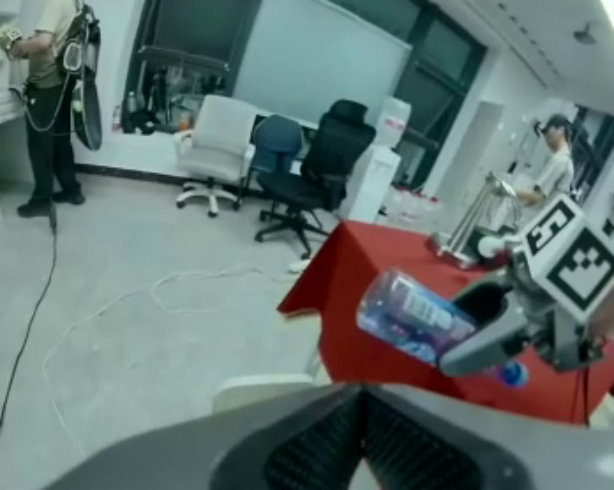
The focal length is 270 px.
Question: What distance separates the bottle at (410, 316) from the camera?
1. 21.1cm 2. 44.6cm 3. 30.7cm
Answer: 1. 21.1cm

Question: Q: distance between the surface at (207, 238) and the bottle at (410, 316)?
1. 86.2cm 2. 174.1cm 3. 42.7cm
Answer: 2. 174.1cm

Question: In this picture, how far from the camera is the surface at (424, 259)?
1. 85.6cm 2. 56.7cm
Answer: 2. 56.7cm

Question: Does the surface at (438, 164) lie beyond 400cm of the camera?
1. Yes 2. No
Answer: 2. No

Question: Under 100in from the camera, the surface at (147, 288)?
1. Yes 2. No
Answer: 1. Yes

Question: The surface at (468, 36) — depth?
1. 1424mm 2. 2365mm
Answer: 2. 2365mm

